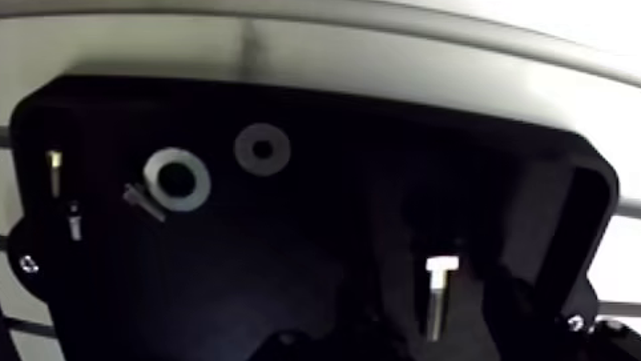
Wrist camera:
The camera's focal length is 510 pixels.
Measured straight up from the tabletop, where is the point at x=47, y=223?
Roughly 16 mm
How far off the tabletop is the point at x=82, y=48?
Roughly 0 mm
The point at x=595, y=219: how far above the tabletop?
Roughly 15 mm
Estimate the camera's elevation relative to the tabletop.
Roughly 151 mm
